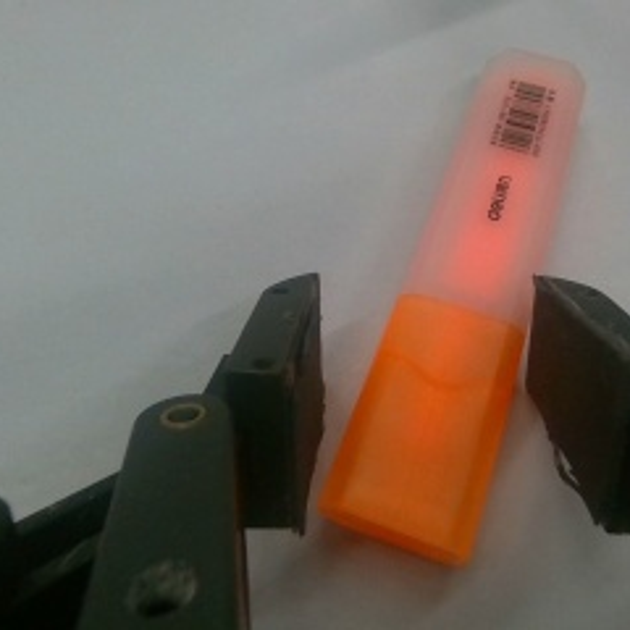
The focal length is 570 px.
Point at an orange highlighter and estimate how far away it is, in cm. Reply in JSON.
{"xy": [405, 484], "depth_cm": 8.4}
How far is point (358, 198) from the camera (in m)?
0.131
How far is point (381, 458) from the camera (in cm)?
8.6
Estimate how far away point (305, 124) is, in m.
0.143
